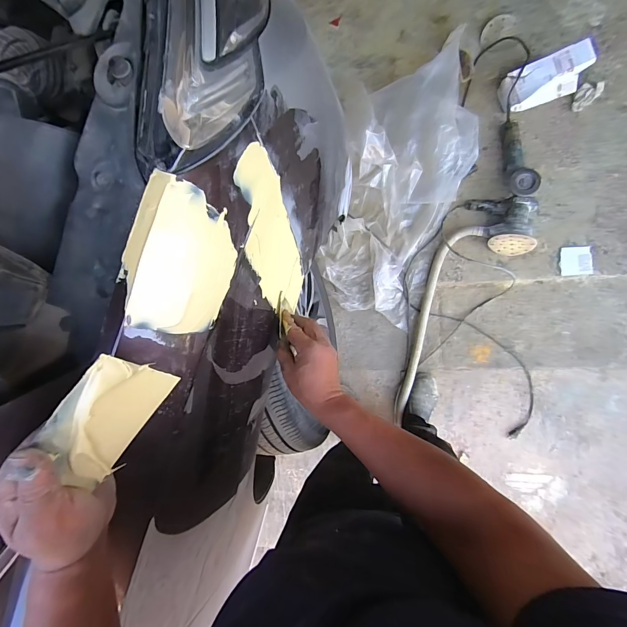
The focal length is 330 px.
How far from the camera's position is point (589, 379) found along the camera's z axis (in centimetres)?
115.2

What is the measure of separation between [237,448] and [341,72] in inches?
59.49

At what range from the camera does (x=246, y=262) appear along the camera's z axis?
18.08 inches

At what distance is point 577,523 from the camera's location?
1260mm

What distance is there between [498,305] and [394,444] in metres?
1.02

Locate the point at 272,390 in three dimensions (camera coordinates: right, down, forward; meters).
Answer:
(-0.087, 0.163, 0.708)

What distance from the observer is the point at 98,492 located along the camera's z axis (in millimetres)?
310

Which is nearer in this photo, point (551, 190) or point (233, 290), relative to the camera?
point (233, 290)

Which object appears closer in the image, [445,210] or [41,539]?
[41,539]

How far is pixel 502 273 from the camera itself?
1.21 metres

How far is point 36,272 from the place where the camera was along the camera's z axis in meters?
0.40

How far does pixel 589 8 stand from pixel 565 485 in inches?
71.45

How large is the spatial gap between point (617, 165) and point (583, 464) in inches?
42.18

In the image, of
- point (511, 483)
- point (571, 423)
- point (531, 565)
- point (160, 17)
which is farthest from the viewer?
point (511, 483)

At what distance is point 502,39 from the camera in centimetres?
127.1

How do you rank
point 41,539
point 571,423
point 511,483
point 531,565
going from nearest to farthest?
1. point 41,539
2. point 531,565
3. point 571,423
4. point 511,483

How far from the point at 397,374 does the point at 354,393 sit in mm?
201

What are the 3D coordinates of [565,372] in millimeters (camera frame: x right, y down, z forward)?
(879, 205, 1157)

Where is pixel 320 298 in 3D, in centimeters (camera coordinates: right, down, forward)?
(2.5, -5.7, 123.7)

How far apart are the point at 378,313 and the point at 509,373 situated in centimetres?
51.3

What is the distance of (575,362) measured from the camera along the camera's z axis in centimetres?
117.1

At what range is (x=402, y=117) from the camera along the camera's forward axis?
4.065 ft
